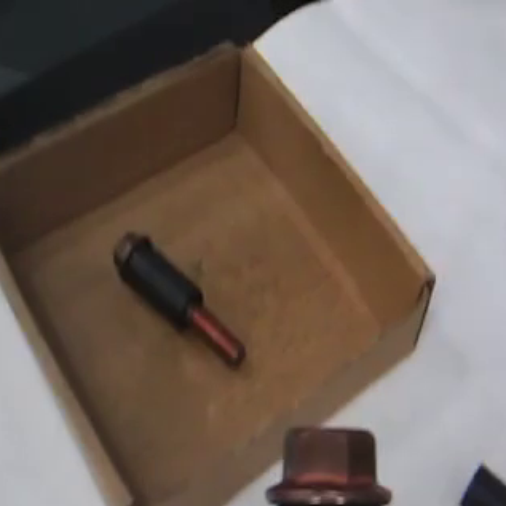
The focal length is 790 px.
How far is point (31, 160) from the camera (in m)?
0.323
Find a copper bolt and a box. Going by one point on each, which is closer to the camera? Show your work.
Copper bolt: at (329, 463), depth ≈ 11.5 cm
Box: at (205, 158), depth ≈ 38.5 cm
Compare the depths: 11.5 < 38.5
Closer: copper bolt
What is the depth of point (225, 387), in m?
0.323
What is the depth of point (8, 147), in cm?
38.7
